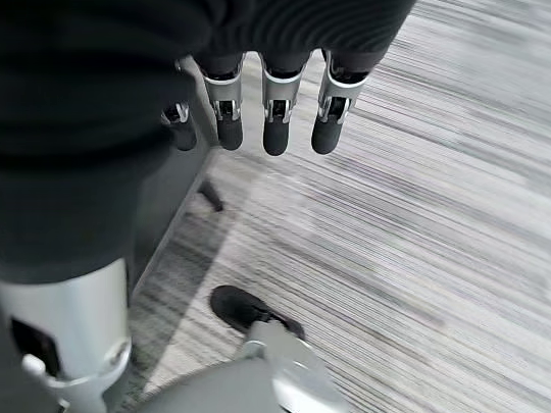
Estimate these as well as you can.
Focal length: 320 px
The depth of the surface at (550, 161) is 25.4 inches.
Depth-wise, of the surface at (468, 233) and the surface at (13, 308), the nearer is the surface at (13, 308).
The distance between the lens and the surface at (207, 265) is 23.8 inches.
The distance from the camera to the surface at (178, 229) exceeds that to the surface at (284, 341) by 9.5 inches.
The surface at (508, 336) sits 21.3 inches from the camera.
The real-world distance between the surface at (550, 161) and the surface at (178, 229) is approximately 28.3 inches.
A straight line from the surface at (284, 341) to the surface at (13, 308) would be 14.3 inches long.
